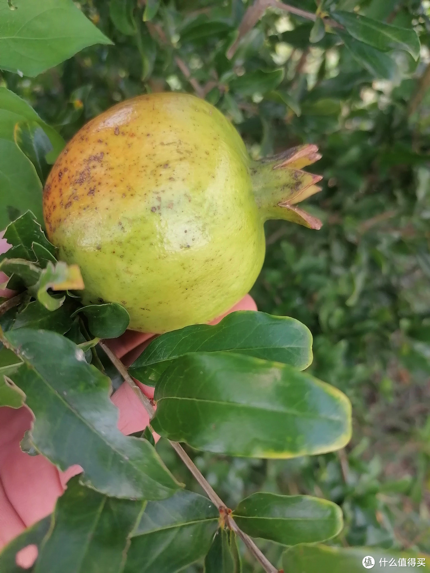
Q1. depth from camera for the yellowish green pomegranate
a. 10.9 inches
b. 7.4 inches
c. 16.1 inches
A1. b.

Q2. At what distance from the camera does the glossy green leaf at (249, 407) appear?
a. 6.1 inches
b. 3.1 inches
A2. a.

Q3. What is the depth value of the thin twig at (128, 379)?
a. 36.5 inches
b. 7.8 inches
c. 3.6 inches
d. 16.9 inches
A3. b.

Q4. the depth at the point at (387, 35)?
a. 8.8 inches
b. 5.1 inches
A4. a.

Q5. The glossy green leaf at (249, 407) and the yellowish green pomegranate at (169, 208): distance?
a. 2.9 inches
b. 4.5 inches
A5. a.

